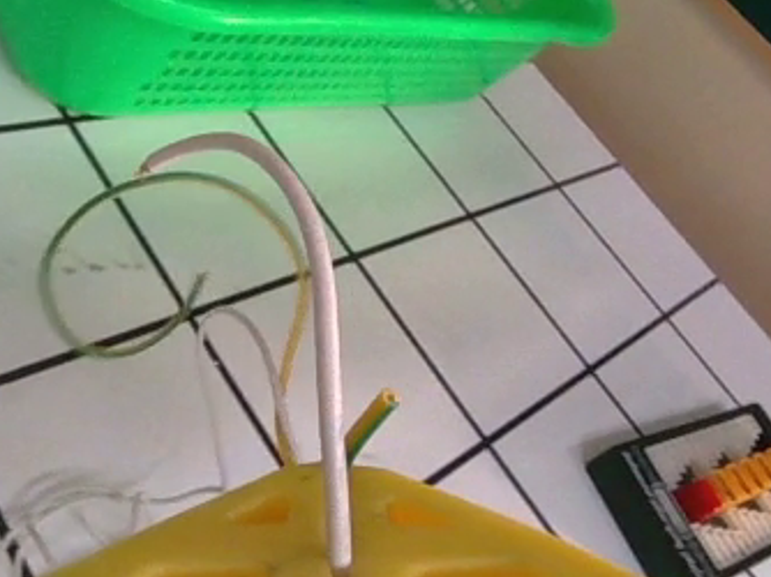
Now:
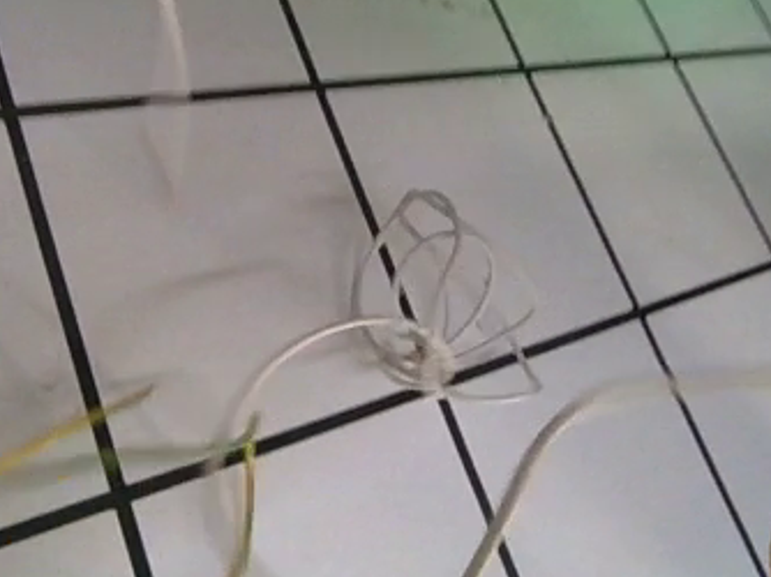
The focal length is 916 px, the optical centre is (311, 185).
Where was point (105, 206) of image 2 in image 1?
out of view
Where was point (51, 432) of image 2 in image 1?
out of view
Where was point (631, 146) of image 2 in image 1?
[314, 365]
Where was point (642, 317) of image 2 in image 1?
hidden
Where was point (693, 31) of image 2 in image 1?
[374, 223]
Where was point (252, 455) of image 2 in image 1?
out of view
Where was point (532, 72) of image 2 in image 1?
[196, 315]
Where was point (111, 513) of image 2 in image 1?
out of view
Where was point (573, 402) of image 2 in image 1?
out of view
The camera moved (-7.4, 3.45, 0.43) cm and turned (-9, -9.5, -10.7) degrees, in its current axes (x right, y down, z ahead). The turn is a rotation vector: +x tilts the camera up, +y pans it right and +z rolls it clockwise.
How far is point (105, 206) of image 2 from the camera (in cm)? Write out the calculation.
In image 1: out of view, so can't triangulate
Depth ≈ 23.8 cm
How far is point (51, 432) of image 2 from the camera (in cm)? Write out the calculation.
In image 1: out of view, so can't triangulate
Depth ≈ 20.7 cm
